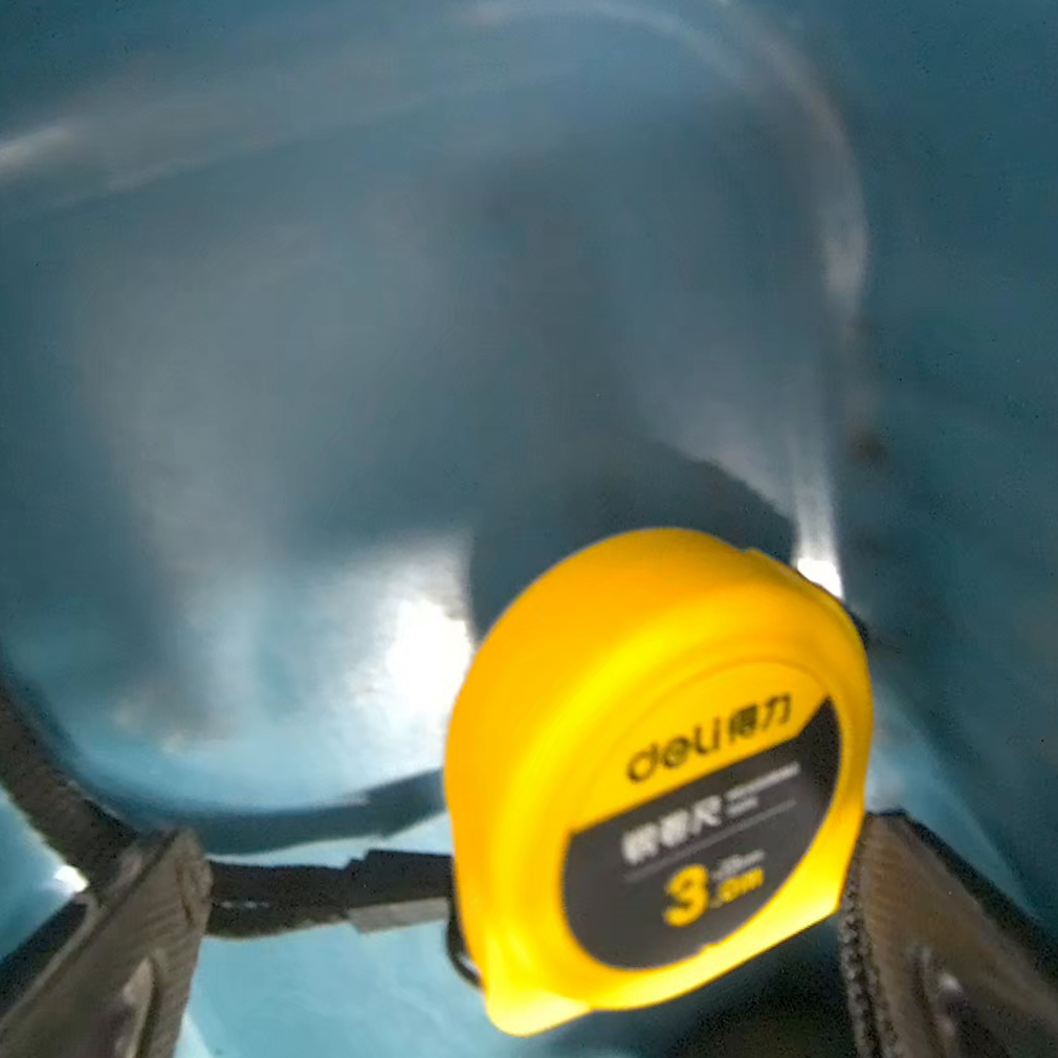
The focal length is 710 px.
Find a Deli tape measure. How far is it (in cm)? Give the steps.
Pixel: (655, 772)
Opposite edges: (601, 543), (709, 979)
Size in the image = √((709 − 601)² + (979 − 543)²) = 449 px
Real size ≈ 5.7 cm
Depth = focal length × real size / size in the image = 710 × 5.7 / 449 = 9.0 cm
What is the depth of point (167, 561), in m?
0.099
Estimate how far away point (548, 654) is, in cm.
8.4
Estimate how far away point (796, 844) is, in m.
0.092
